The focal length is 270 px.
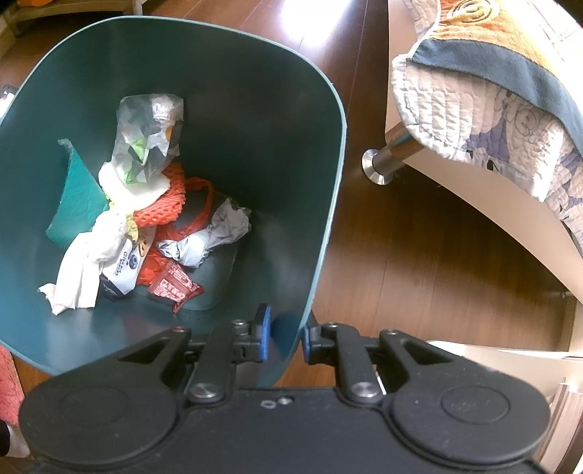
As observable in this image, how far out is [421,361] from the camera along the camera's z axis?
0.242 ft

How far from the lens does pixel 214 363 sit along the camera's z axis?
69 mm

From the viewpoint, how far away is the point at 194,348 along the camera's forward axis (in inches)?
3.30

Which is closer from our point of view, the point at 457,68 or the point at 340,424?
the point at 340,424

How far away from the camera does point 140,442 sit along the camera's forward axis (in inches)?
1.30

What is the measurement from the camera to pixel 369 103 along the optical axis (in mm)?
532

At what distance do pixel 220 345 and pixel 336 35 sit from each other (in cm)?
77.2

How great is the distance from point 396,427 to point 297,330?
0.240 feet

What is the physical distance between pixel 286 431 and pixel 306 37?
2.415 ft

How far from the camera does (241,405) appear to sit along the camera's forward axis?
0.05 meters

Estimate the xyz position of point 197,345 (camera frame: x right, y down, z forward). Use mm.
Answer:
(-33, 32, 85)

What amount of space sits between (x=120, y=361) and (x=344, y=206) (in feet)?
1.50

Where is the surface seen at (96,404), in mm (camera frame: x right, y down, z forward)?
(-43, 33, 40)

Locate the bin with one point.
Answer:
[324, 219]

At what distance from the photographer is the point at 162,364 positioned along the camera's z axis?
0.06 meters

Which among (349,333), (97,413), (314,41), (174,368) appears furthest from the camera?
(314,41)

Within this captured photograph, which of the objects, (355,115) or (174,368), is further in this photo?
(355,115)

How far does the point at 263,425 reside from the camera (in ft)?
0.15
